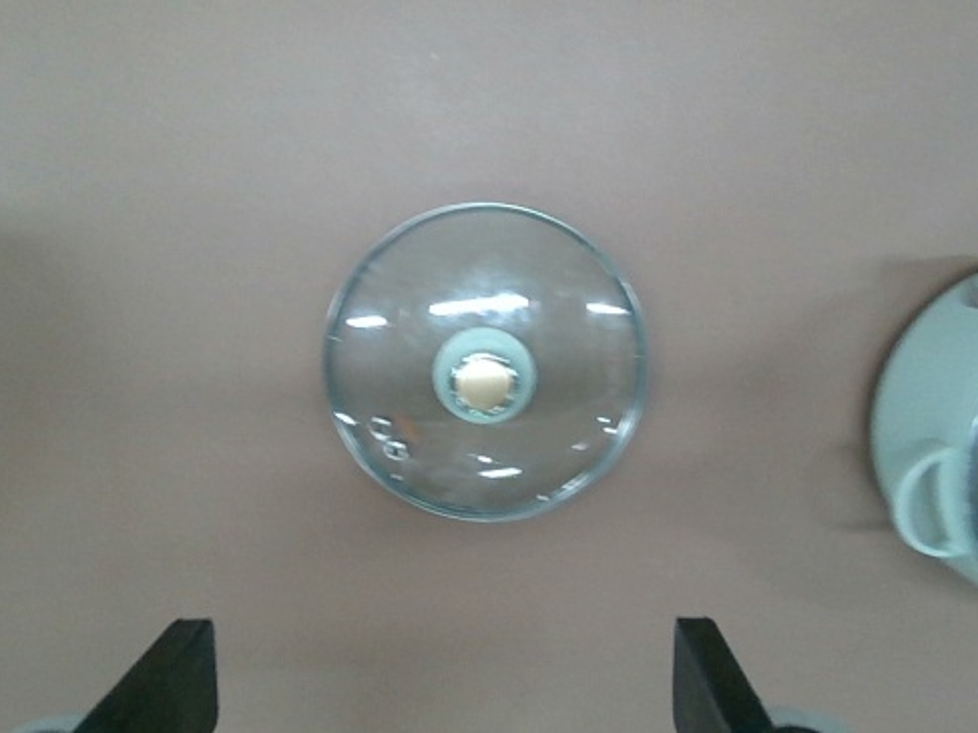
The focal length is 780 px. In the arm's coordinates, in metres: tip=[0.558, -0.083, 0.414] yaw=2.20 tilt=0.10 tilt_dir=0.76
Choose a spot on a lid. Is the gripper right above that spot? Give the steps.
Lid: pixel (484, 358)
Where the gripper would land: (474, 321)
Offset right in the picture ~ 0.007 m
Offset up in the picture ~ -0.023 m
Picture right, in the arm's axes = (cos(yaw), sin(yaw)) = (cos(2.20), sin(2.20)) = (-0.589, 0.808)
Picture up, in the arm's axes = (-sin(yaw), cos(yaw)) = (-0.808, -0.589)
Move = offset right * picture right + offset up * picture up = 0.007 * (-0.589, 0.808) + (-0.023) * (-0.808, -0.589) = (0.014, 0.019) m
Target = tip + move = (0.558, -0.083) + (0.014, 0.019) = (0.572, -0.064) m
Length of the move = sqrt(0.014**2 + 0.019**2) = 0.024 m
Lined up (within 0.02 m)? 0.024 >= 0.02, so no
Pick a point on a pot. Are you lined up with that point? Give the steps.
Pot: pixel (924, 434)
Where the gripper would land: (474, 321)
Offset right in the picture ~ 0.293 m
Offset up in the picture ~ -0.068 m
Picture right, in the arm's axes = (cos(yaw), sin(yaw)) = (cos(2.20), sin(2.20)) = (-0.589, 0.808)
Picture up, in the arm's axes = (-sin(yaw), cos(yaw)) = (-0.808, -0.589)
Move = offset right * picture right + offset up * picture up = 0.293 * (-0.589, 0.808) + (-0.068) * (-0.808, -0.589) = (-0.118, 0.277) m
Target = tip + move = (0.558, -0.083) + (-0.118, 0.277) = (0.440, 0.194) m
Length of the move = sqrt((-0.118)**2 + 0.277**2) = 0.301 m
Lined up (within 0.02 m)? 0.301 >= 0.02, so no
